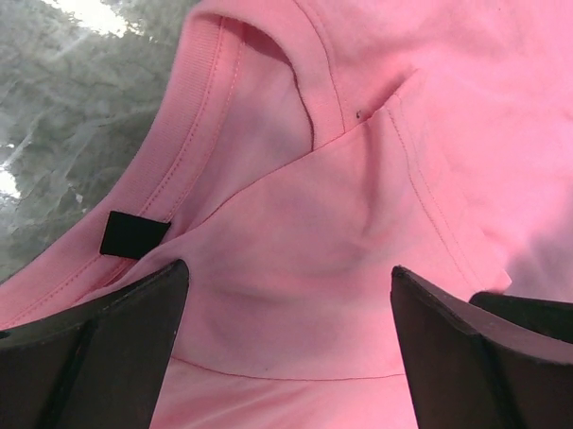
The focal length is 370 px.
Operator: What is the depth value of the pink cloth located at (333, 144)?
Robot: 0.160 meters from the camera.
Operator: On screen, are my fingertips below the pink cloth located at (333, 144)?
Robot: Yes.
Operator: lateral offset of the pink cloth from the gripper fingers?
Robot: Close to 0.019 meters right.
